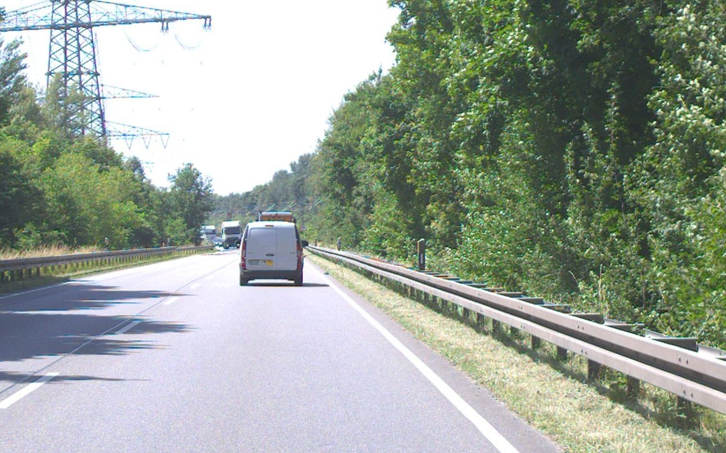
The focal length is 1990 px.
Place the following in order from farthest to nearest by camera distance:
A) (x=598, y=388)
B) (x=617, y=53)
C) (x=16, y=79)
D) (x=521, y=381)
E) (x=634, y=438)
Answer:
(x=16, y=79)
(x=617, y=53)
(x=521, y=381)
(x=598, y=388)
(x=634, y=438)

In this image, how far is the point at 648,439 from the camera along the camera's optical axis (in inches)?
522

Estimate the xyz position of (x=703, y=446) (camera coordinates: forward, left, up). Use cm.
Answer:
(1265, -214, -138)

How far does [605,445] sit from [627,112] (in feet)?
71.4

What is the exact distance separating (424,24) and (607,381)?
136 ft

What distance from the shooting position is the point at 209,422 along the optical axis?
15473mm

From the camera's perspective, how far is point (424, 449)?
44.9ft

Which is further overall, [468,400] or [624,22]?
[624,22]

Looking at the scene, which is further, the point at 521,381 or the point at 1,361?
the point at 1,361

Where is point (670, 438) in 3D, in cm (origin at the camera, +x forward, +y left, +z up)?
(1315, -201, -138)

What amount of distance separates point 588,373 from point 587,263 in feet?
64.9

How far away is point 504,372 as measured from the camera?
1971 cm

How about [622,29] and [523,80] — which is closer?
[622,29]

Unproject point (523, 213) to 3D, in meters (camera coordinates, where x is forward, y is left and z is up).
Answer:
(46.41, -3.72, 0.31)

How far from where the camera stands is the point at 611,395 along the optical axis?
1628cm

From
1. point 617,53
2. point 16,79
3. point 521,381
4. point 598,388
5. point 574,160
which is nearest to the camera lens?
point 598,388

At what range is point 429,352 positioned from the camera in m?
24.3

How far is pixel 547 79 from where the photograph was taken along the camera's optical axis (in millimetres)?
35292

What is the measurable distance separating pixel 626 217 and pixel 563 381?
1602 centimetres

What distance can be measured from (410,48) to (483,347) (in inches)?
1359

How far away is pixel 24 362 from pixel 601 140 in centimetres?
1986

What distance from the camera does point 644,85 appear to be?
33546 millimetres

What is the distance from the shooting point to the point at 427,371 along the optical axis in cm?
2101
